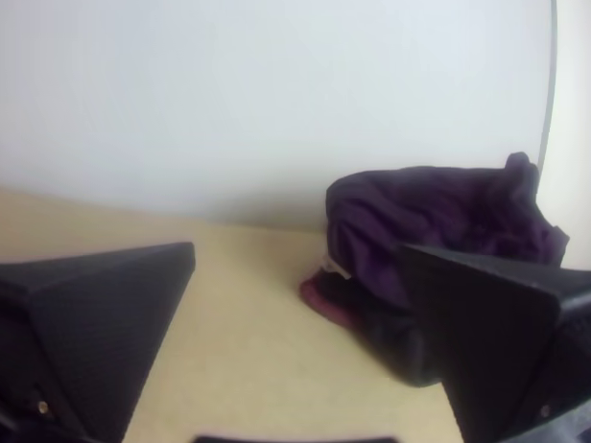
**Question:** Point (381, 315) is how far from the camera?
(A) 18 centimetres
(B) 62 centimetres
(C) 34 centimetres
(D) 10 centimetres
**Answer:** C

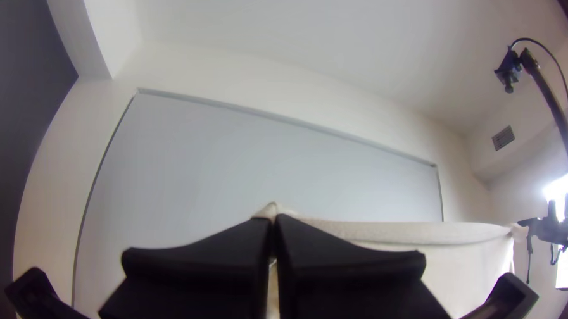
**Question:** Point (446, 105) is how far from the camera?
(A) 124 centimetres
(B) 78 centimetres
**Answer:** A

